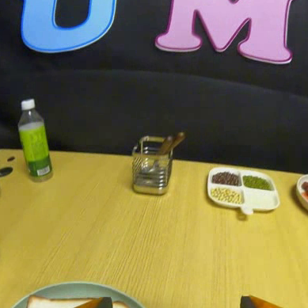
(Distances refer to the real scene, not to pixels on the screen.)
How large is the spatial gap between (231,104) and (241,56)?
0.154 m

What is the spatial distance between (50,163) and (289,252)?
58.5cm

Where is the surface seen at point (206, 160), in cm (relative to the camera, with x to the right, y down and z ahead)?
(15.6, 1.9, 75.9)

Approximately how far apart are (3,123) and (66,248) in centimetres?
63.3

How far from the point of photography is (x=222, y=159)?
751 millimetres

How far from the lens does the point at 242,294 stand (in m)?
0.296

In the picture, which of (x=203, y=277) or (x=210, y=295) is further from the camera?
(x=203, y=277)

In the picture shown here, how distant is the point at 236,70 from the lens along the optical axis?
0.629m

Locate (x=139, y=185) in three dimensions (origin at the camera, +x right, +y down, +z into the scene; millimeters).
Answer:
(-31, 77, 551)

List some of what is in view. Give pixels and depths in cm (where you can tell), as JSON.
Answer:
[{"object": "divided dish", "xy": [244, 189], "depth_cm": 53.6}, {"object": "wire holder", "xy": [152, 165]}, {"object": "bottle", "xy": [35, 142], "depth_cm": 57.0}]

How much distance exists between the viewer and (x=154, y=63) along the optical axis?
2.144ft

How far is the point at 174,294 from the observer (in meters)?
0.304

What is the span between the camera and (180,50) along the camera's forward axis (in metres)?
0.627

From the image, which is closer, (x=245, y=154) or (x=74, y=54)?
(x=74, y=54)

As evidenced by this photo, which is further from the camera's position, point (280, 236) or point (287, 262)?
point (280, 236)

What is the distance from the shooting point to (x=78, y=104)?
28.90 inches

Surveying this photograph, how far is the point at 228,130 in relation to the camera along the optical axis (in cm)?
70.8

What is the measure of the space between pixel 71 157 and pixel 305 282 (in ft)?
2.231
